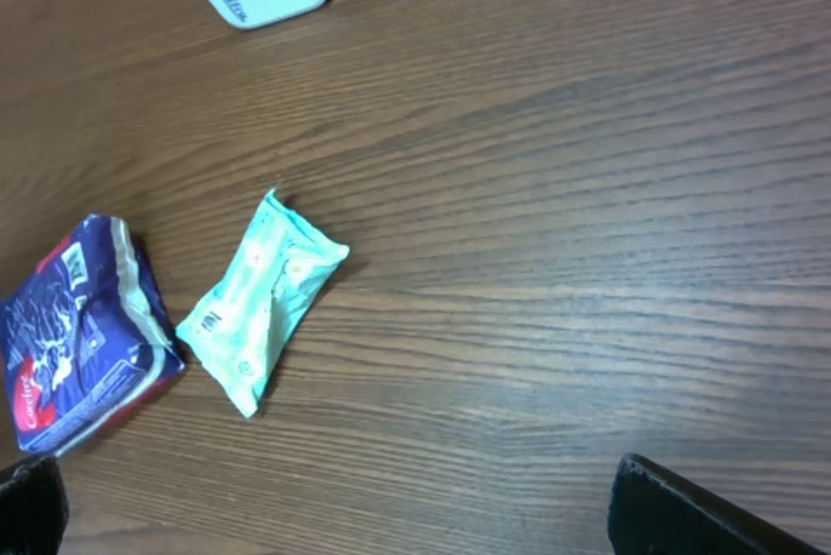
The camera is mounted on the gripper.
Query: You're trying to reach the purple pack @ (x=82, y=322). Move left or right? Tell me briefly.
Result: That's left.
Query: Is the small barcode @ (x=73, y=254) leftwards compared to the claw?
Result: yes
Query: How far to go forward till I'm level with the purple pack @ (x=82, y=322)? Tell me briefly.
Result: About 10.2 inches, forward only.
Query: how much further does the gripper need to advance to be level with the small barcode @ (x=73, y=254)
Tell me briefly.
Result: Approximately 11.6 inches.
